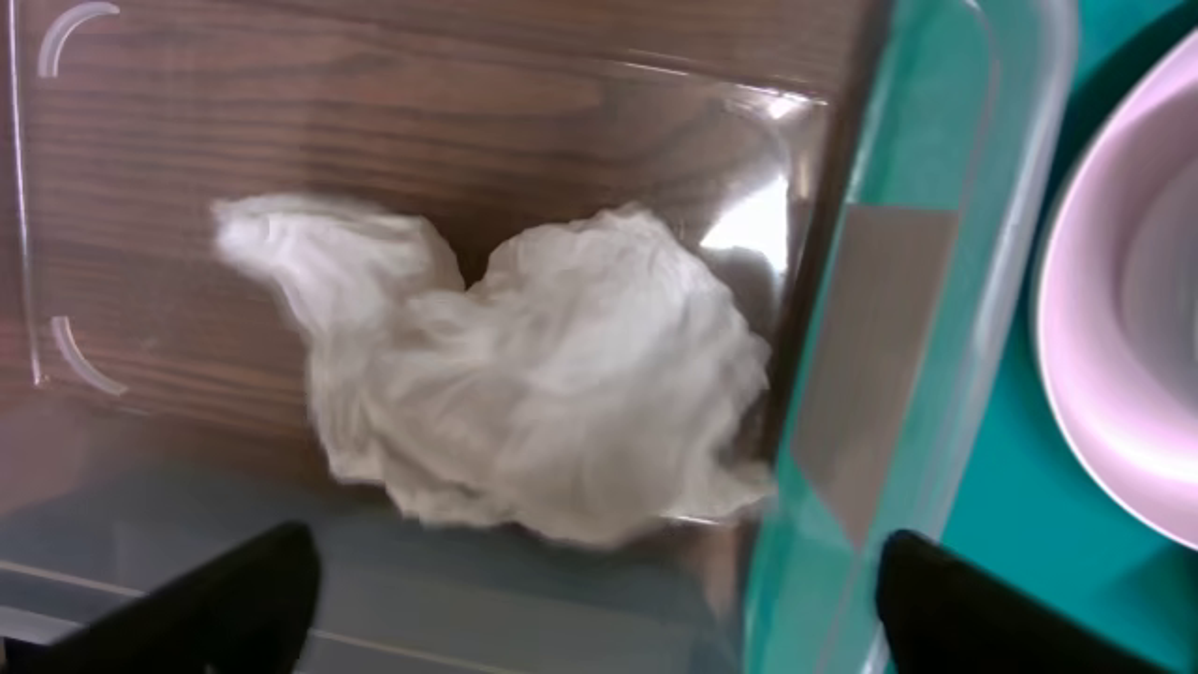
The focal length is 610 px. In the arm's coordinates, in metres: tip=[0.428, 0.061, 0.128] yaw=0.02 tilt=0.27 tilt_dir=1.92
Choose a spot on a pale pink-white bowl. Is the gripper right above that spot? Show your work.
Pale pink-white bowl: at (1116, 293)
Where the gripper would land: (631, 357)
Error right in the picture ≈ 0.157 m
Error up in the picture ≈ 0.029 m
Picture right, in the arm's axes = (cos(yaw), sin(yaw)) = (cos(0.02), sin(0.02)) = (1.000, 0.020)
Picture up, in the arm's axes = (-sin(yaw), cos(yaw)) = (-0.020, 1.000)
Move = error right × picture right + error up × picture up = 0.157 × (1.000, 0.020) + 0.029 × (-0.020, 1.000) = (0.156, 0.032) m
Target = tip + move = (0.428, 0.061) + (0.156, 0.032) = (0.584, 0.093) m
Length of the move = √(0.156² + 0.032²) = 0.159 m
Lined up (within 0.02 m)? 0.159 ≥ 0.02, so no
